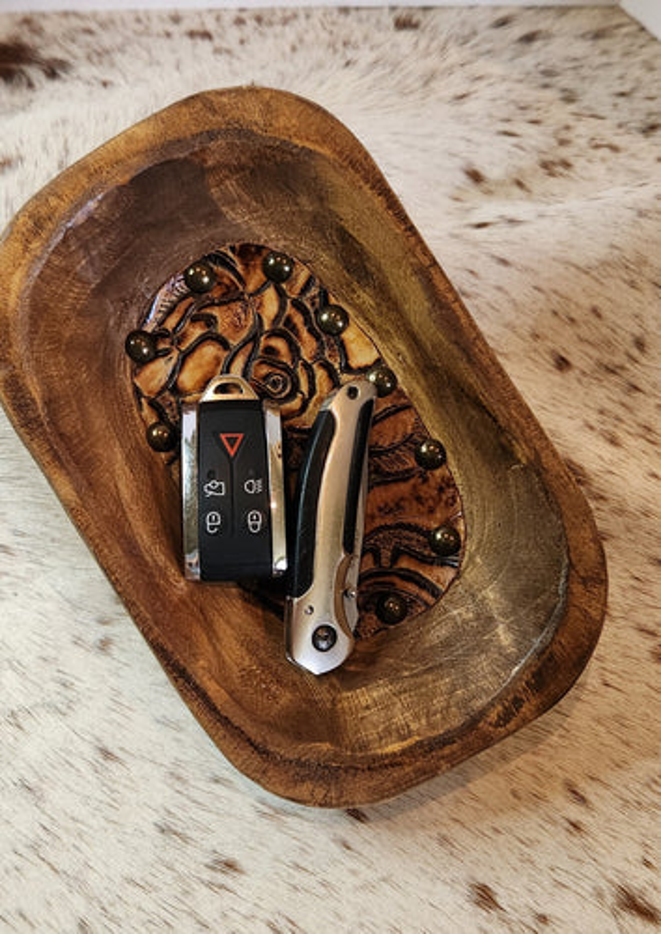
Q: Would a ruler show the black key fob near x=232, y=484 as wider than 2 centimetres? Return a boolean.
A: True
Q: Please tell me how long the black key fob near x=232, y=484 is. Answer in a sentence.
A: It measures roughly 7.4 centimetres.
